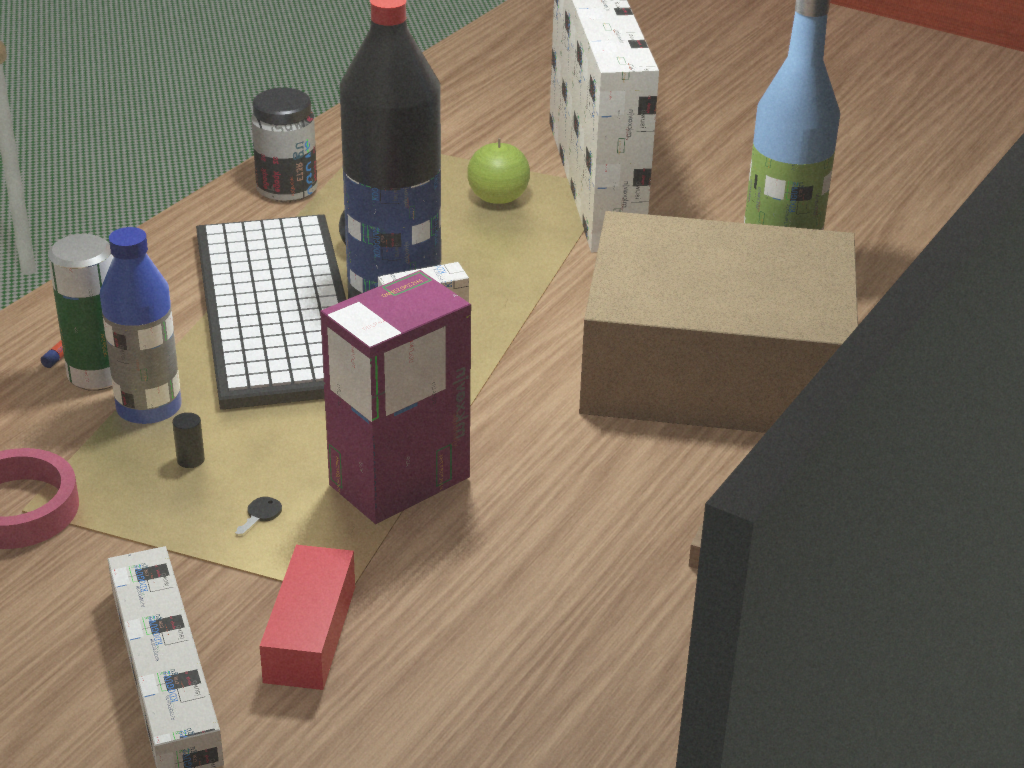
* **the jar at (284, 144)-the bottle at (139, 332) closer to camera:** the bottle
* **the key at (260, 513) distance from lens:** 1.38 m
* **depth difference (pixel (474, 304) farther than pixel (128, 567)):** 0.36 m
